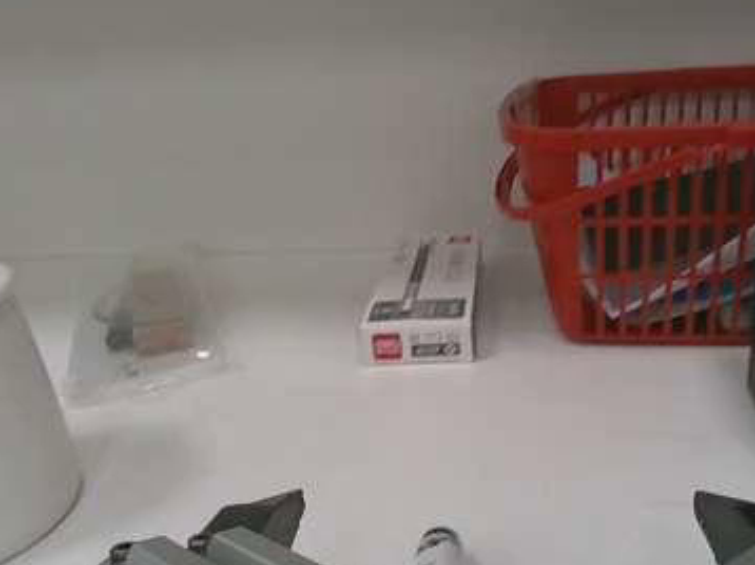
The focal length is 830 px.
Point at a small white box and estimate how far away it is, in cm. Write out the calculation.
Position in the image: (420, 310)
Edge pixels: (370, 299), (473, 299)
Span in the image = 473 - 370 = 103 px
Physical span ≈ 5.7 cm
Distance = focal length × physical span / span in the image = 830 × 5.7 / 103 = 45.9 cm
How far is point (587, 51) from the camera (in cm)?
52.4
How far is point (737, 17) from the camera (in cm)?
50.5
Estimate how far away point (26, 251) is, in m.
0.636
